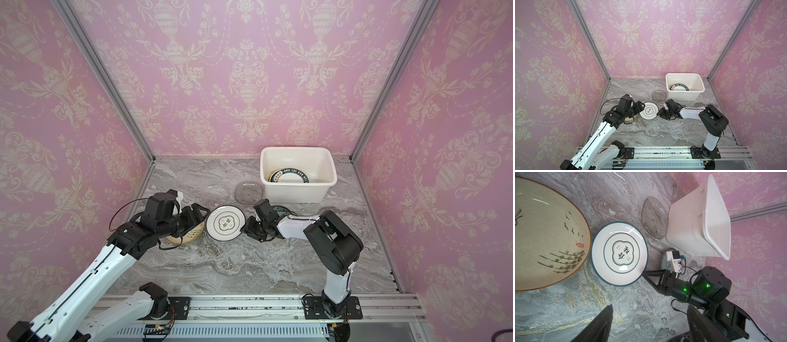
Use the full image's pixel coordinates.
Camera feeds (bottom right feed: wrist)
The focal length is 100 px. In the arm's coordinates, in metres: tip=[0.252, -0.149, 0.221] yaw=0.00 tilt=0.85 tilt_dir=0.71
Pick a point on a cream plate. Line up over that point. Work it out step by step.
Cream plate: pixel (544, 238)
Where the gripper would land: (596, 279)
Error right in the image ≈ -0.096 m
Error up in the image ≈ 0.088 m
Image right, in the arm's axes = (cos(yaw), sin(yaw)) = (cos(0.00), sin(0.00)) = (1.000, 0.000)
Image up, in the arm's axes = (-sin(yaw), cos(yaw)) = (0.000, 1.000)
Move = error right × image right + error up × image up = -0.096 × (1.000, 0.000) + 0.088 × (0.000, 1.000) = (-0.096, 0.088) m
New position = tip + move = (0.252, -0.149) + (-0.096, 0.088) = (0.156, -0.061) m
Length of the move = √((-0.096)² + 0.088²) = 0.130 m
Lined up to begin with (within 0.02 m)? 0.130 ≥ 0.02, so no
